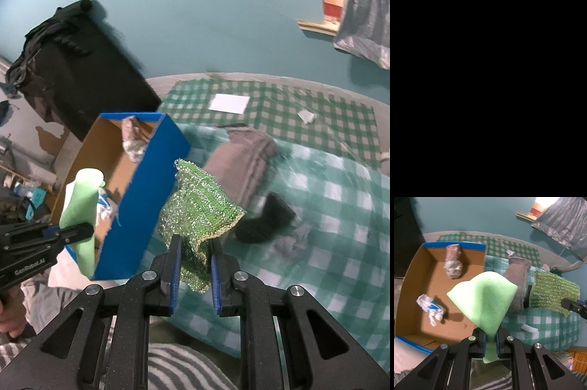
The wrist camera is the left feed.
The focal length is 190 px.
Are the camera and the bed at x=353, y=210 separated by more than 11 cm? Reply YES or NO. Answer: YES
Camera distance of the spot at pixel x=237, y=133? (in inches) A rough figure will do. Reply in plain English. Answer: In this image, the depth of the spot at pixel x=237, y=133 is roughly 11 in.
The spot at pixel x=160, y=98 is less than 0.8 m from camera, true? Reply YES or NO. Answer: NO
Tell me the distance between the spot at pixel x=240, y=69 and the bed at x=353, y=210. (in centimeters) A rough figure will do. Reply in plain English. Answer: Measured in 3D, the distance from the spot at pixel x=240, y=69 to the bed at x=353, y=210 is 87 cm.
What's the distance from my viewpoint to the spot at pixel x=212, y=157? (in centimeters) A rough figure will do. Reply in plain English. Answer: In camera coordinates, the spot at pixel x=212, y=157 has a depth of 29 cm.
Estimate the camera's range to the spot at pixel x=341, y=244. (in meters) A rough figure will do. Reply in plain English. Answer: The spot at pixel x=341, y=244 sits 0.22 m from the camera.
